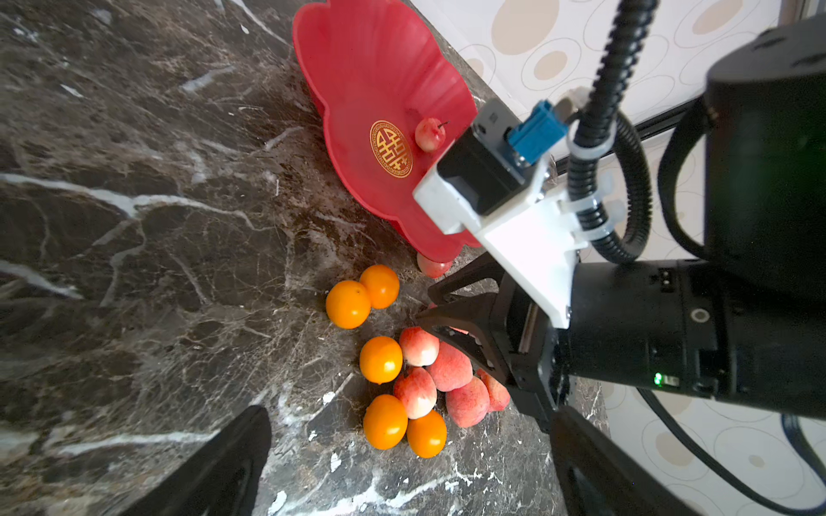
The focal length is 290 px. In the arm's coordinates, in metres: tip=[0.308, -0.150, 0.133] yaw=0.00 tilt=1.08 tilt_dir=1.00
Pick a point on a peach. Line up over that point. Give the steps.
Peach: pixel (414, 388)
Spot straight below the gripper: (267, 401)
Gap right in the image ≈ 0.098 m
Gap up in the image ≈ 0.005 m
Image right, in the arm's axes = (cos(yaw), sin(yaw)) = (cos(0.00), sin(0.00)) = (1.000, 0.000)
Image up, in the arm's axes = (-sin(yaw), cos(yaw)) = (0.000, 1.000)
Move = gap right × image right + gap up × image up = 0.098 × (1.000, 0.000) + 0.005 × (0.000, 1.000) = (0.098, 0.005) m
Target = tip + move = (0.308, -0.150) + (0.098, 0.005) = (0.406, -0.145) m
Length of the move = √(0.098² + 0.005²) = 0.098 m
Lined up to begin with (within 0.02 m)? 0.098 ≥ 0.02, so no
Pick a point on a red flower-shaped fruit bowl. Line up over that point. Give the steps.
Red flower-shaped fruit bowl: pixel (383, 79)
Spot straight below the gripper: (267, 401)
Gap right in the image ≈ 0.068 m
Gap up in the image ≈ 0.298 m
Image right, in the arm's axes = (cos(yaw), sin(yaw)) = (cos(0.00), sin(0.00)) = (1.000, 0.000)
Image up, in the arm's axes = (-sin(yaw), cos(yaw)) = (0.000, 1.000)
Move = gap right × image right + gap up × image up = 0.068 × (1.000, 0.000) + 0.298 × (0.000, 1.000) = (0.068, 0.298) m
Target = tip + move = (0.308, -0.150) + (0.068, 0.298) = (0.376, 0.148) m
Length of the move = √(0.068² + 0.298²) = 0.306 m
Lined up to begin with (within 0.02 m)? 0.306 ≥ 0.02, so no
